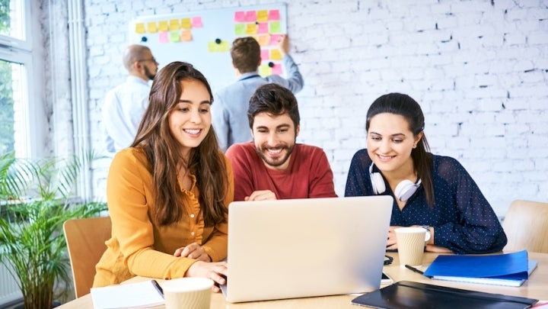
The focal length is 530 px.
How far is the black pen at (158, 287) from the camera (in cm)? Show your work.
Edges: (152, 280), (163, 296)
True size across the view ~ 4.7 cm
Size in the image = sqrt((163 - 152)**2 + (296 - 280)**2) = 19 px
Depth = focal length * true size / size in the image = 530 * 4.7 / 19 = 131.1 cm
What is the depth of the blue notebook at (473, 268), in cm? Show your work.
Edges: (423, 273), (537, 266)
True size across the view ~ 28.8 cm
Size in the image = sqrt((537 - 423)**2 + (273 - 266)**2) = 114 px
Depth = focal length * true size / size in the image = 530 * 28.8 / 114 = 133.9 cm
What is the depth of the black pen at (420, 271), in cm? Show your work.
Edges: (404, 265), (432, 277)
True size across the view ~ 7.9 cm
Size in the image = sqrt((432 - 404)**2 + (277 - 265)**2) = 30 px
Depth = focal length * true size / size in the image = 530 * 7.9 / 30 = 139.6 cm
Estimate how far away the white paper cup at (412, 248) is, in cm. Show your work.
Edges: (410, 227), (410, 265)
True size across the view ~ 10.5 cm
Size in the image = 265 - 227 = 38 px
Depth = focal length * true size / size in the image = 530 * 10.5 / 38 = 146.4 cm
